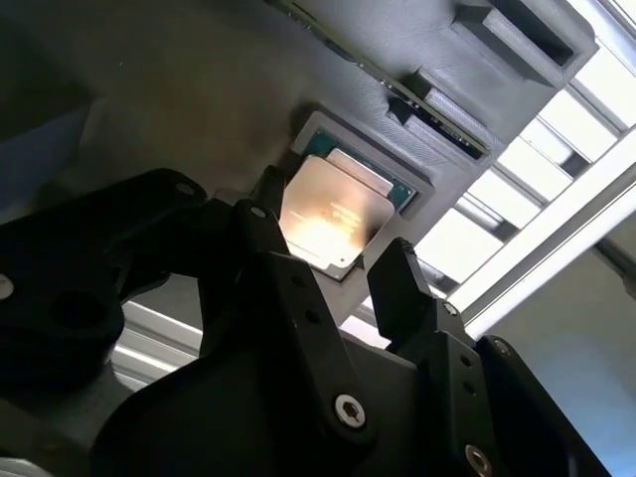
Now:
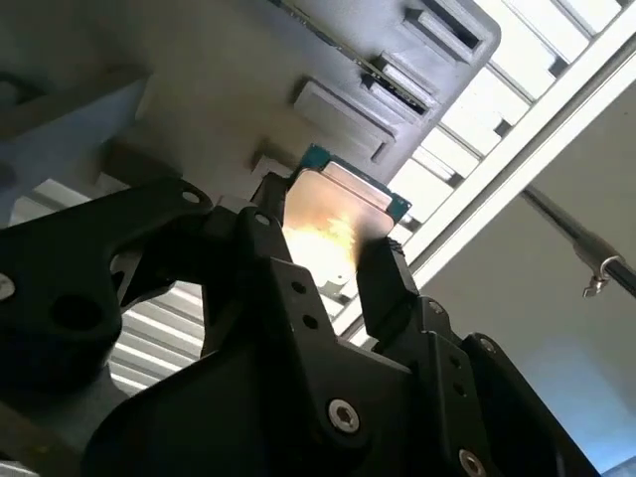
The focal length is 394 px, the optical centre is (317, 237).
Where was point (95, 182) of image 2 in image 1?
hidden
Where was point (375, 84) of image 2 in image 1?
[412, 118]
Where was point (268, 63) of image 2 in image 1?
[257, 83]
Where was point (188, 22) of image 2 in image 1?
[140, 27]
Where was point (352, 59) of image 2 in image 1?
[378, 79]
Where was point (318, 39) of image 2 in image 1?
[328, 50]
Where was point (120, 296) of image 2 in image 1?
on the gripper
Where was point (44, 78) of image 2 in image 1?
out of view
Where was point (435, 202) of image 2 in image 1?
[479, 258]
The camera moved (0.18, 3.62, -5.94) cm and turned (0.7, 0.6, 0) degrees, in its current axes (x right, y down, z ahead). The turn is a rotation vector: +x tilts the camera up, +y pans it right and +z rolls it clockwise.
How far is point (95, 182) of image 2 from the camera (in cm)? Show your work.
In image 1: hidden, so can't triangulate
Estimated depth ~ 24.2 cm
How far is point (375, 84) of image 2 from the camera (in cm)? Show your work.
In image 1: (412, 118)
Lens distortion: small
Corrected for the turn = (412, 118) rotated by (-0.7, -0.6, 0) degrees = (407, 124)
Shift in y = 124 - 84 = 40 px
Pixels from centre = 124 - 237 = -113 px
Depth = (focal length * move down - pixels from centre * move ahead) / shift = (394 * 3.62 - (-113) * (-5.94)) / 40 = (1426.28 - 671.22) / 40 = 755.06 / 40 = 18.9 cm
